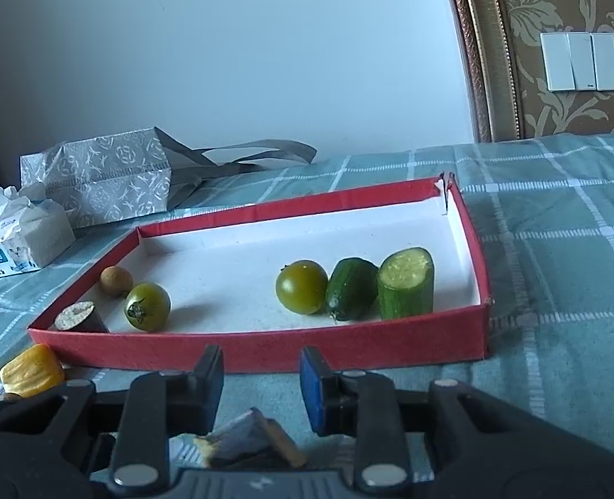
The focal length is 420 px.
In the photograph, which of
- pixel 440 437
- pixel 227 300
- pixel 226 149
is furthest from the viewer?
pixel 226 149

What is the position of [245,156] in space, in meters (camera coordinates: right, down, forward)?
(-0.091, -0.141, 0.627)

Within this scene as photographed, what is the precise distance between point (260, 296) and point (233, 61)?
580mm

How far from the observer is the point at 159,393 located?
0.080 meters

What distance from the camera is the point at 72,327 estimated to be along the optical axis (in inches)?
9.98

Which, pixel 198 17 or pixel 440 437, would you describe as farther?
pixel 198 17

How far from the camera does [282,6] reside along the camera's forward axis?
65.7 cm

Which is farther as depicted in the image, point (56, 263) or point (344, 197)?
point (56, 263)

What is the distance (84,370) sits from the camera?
26.3 cm

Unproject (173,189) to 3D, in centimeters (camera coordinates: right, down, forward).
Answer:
(-17.7, -8.0, 54.1)

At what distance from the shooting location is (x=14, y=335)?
330 mm

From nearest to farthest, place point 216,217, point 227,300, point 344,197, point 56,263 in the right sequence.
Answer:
point 227,300 → point 344,197 → point 216,217 → point 56,263

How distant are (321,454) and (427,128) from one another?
25.03 inches

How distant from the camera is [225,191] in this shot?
0.583m

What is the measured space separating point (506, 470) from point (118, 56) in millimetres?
948

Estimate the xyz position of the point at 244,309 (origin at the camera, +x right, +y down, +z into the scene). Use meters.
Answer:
(-0.044, 0.043, 0.295)

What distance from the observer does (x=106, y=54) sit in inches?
30.48

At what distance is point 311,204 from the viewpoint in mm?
381

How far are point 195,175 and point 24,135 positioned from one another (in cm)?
70.2

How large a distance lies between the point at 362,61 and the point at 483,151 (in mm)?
283

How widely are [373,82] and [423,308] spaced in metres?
0.558

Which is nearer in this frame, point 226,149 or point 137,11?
point 226,149

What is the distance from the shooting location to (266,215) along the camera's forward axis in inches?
15.52
